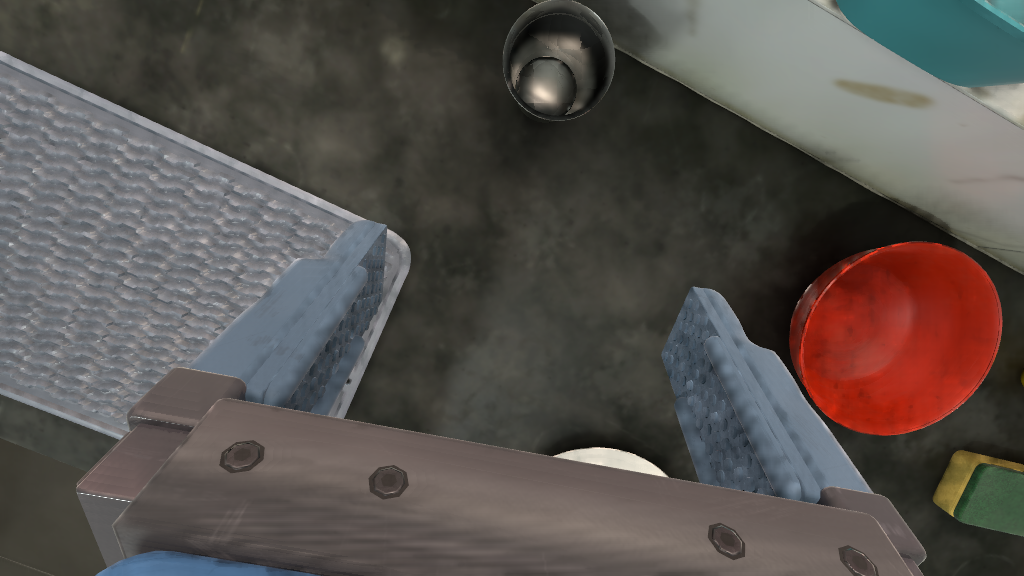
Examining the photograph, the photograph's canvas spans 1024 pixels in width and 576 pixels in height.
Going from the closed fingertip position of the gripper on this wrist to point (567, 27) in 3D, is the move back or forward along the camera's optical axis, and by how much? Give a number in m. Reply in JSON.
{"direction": "forward", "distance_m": 0.187}

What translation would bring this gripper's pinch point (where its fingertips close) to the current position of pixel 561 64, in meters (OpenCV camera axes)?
(0.036, -0.192, 0.252)

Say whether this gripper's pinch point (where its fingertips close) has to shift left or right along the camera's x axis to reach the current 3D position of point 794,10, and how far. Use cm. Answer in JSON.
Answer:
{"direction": "right", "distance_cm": 14.1}

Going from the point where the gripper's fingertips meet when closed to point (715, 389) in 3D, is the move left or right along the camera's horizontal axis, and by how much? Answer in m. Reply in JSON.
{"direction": "right", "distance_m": 0.045}

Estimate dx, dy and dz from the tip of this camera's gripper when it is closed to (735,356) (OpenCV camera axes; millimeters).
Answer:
(49, 15, -35)

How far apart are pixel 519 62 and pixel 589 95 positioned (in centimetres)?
6.8

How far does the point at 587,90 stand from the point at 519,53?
5.9 centimetres

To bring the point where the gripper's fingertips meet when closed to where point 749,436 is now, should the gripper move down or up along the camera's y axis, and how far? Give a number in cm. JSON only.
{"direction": "down", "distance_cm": 2.9}

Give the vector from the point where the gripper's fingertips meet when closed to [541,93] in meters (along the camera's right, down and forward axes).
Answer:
(0.019, -0.169, 0.258)

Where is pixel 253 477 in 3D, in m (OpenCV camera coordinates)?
(-0.030, 0.022, 0.055)

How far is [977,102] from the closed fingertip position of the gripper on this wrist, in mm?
274

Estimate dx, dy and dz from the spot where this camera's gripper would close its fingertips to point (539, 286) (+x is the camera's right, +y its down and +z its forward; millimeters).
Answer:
(19, -3, 294)

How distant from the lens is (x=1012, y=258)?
1.424 feet

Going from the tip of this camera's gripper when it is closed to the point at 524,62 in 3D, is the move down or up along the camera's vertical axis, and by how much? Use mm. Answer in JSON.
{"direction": "up", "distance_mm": 188}

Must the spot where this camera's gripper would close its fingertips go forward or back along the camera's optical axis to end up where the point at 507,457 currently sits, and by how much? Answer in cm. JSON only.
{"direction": "back", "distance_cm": 8.8}

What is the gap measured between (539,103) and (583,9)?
4.17 inches

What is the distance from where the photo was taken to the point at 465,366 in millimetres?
462

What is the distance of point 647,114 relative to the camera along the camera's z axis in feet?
1.370

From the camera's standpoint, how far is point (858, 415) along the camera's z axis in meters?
0.427

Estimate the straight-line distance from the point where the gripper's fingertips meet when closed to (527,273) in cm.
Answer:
29.2
